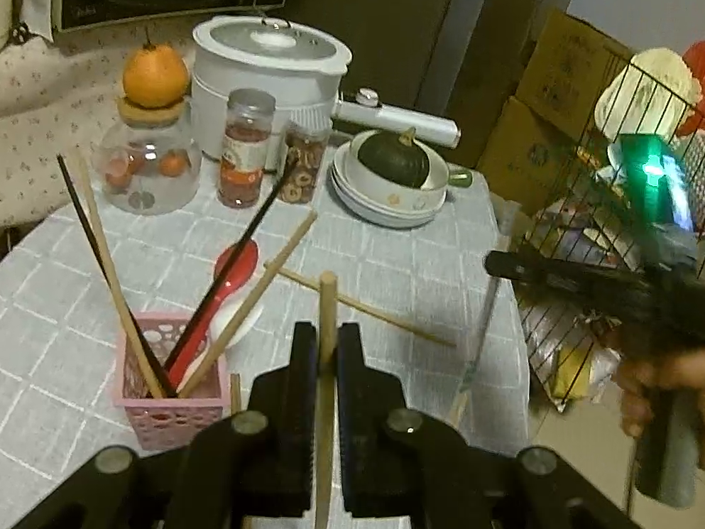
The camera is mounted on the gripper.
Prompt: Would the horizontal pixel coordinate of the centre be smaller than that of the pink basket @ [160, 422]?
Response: no

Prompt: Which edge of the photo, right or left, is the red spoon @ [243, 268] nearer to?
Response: left

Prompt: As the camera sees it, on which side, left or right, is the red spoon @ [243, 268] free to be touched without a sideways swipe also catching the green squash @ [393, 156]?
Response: left

